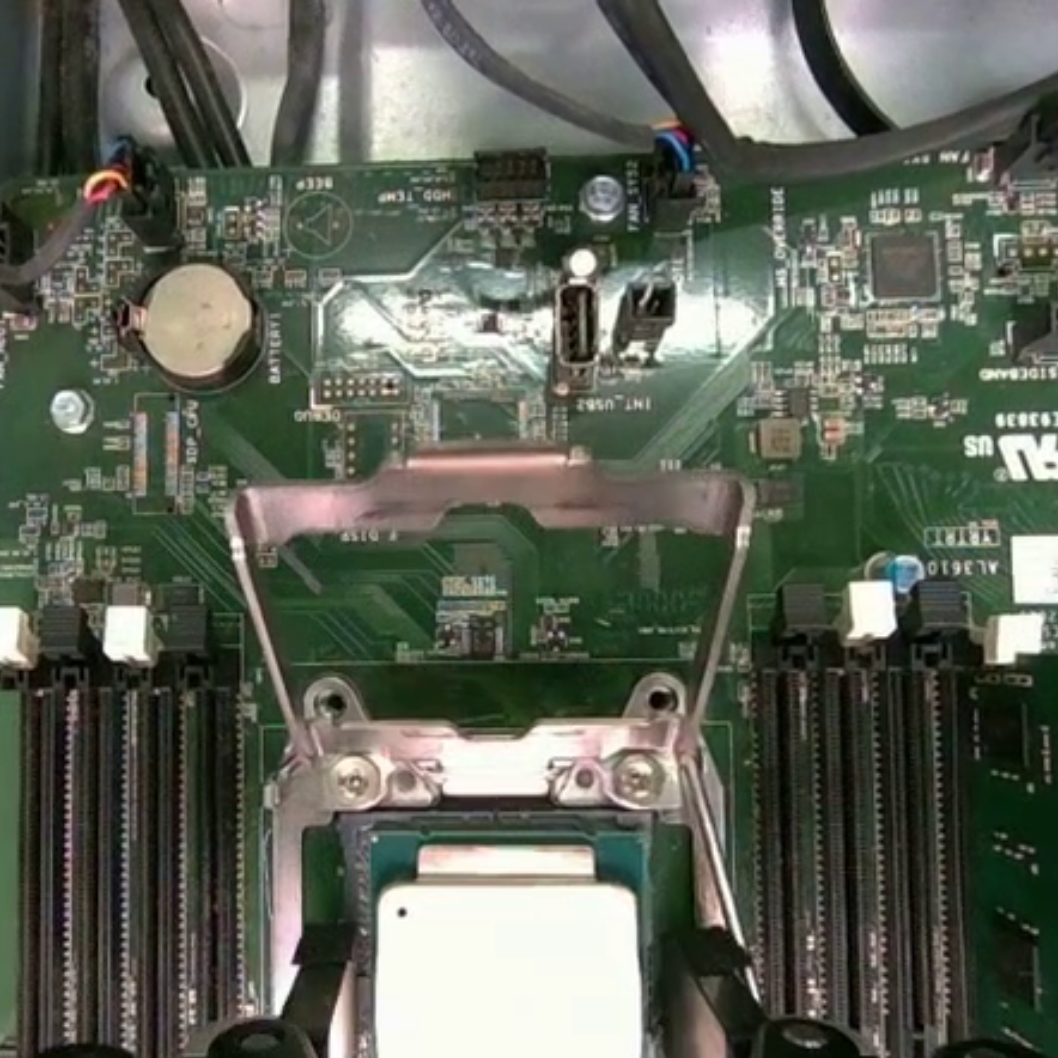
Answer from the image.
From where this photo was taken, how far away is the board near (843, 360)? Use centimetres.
Depth: 16 cm.

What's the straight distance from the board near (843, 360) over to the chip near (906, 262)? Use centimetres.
Straight line: 2 cm.

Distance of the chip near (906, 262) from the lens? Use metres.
Around 0.16 m.

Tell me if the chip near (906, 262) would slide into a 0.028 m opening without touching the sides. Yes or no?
Yes.

